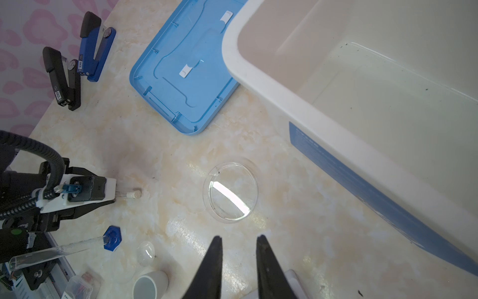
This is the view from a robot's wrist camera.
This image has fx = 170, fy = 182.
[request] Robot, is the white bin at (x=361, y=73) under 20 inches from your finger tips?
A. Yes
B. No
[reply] A
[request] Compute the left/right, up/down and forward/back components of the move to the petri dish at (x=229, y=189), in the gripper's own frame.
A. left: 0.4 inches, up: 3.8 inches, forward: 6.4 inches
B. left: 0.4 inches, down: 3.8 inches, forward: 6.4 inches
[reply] B
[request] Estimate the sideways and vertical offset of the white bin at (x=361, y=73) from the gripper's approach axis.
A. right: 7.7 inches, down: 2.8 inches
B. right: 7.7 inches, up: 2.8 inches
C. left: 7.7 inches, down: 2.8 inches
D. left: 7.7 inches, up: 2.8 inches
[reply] B
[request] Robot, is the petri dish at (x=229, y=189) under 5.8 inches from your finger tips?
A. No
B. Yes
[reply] A
